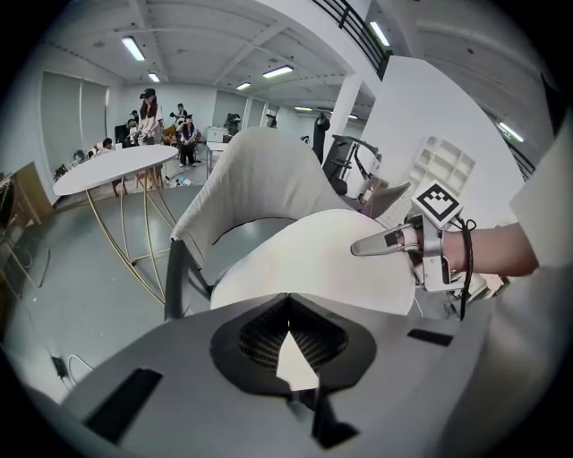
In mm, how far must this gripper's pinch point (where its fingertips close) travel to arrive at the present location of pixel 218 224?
239

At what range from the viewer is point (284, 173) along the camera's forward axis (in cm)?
38.5

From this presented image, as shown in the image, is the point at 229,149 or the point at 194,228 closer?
the point at 194,228

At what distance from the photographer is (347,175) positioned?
1.790m

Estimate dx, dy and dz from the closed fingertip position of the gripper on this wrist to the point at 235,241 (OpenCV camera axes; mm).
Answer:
(-395, 46, 891)

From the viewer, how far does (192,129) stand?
2.217 meters

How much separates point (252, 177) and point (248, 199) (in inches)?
2.42

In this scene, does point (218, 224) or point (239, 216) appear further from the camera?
point (239, 216)

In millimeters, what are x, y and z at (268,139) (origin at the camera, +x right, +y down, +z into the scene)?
(-48, -239, 322)

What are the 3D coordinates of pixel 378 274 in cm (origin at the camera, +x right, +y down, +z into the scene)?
(16.5, 8.1, 20.9)

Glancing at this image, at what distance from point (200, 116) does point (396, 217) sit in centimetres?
673.8

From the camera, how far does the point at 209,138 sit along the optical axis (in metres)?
4.283

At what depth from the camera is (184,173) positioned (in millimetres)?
2264

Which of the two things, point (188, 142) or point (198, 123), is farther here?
point (198, 123)

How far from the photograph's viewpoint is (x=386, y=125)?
1.959 meters

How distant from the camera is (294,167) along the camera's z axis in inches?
15.22

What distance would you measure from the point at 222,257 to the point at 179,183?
130.3cm

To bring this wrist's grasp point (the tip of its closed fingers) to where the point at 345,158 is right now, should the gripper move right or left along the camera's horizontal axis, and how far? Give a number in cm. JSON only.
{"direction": "right", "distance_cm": 83.3}

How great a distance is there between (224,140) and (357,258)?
3850 mm

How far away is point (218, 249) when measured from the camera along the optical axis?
89.5 centimetres

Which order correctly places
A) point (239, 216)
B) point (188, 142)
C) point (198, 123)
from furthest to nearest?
point (198, 123), point (188, 142), point (239, 216)

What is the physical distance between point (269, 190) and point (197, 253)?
0.261m

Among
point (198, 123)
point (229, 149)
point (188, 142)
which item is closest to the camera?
point (229, 149)

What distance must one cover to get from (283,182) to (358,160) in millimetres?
1791

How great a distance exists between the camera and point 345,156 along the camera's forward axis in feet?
5.597

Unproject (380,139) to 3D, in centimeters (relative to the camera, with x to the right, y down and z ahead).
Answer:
(193.9, -183.2, 213.9)
